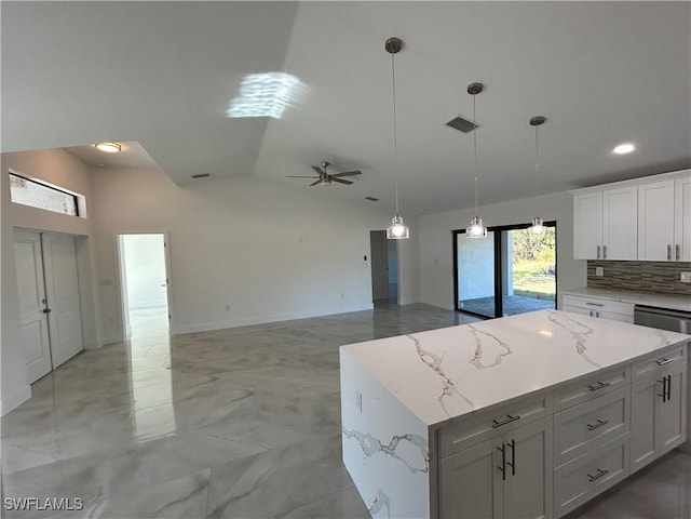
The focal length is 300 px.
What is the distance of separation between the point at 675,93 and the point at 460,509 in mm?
3197

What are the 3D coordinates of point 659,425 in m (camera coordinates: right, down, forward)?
(2.09, 1.11, 2.03)

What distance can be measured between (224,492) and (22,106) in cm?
313

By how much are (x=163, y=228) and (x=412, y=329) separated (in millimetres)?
5064

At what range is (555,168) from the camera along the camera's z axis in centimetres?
385

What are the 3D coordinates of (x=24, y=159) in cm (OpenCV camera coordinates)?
(-376, -117, 356)

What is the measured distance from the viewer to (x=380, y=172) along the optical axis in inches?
194

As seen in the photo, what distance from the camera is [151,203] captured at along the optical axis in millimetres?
5648

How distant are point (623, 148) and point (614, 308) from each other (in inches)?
71.3

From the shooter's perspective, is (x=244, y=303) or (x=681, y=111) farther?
(x=244, y=303)

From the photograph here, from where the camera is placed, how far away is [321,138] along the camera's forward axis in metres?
3.97

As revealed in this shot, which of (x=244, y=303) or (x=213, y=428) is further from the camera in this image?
(x=244, y=303)

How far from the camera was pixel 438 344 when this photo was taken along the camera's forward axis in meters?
2.17

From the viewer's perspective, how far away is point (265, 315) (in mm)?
6555

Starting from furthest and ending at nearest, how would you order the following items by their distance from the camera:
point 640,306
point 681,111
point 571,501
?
1. point 640,306
2. point 681,111
3. point 571,501

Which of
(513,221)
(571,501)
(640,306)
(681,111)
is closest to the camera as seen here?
(571,501)

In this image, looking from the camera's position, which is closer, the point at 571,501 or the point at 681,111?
the point at 571,501

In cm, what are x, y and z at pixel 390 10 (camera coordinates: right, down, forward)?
(28, -154, 188)

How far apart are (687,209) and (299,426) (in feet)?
14.8

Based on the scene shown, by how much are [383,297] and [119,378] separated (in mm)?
6624

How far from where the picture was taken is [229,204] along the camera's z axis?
244 inches

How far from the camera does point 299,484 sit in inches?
81.2

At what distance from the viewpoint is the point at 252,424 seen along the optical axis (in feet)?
9.14
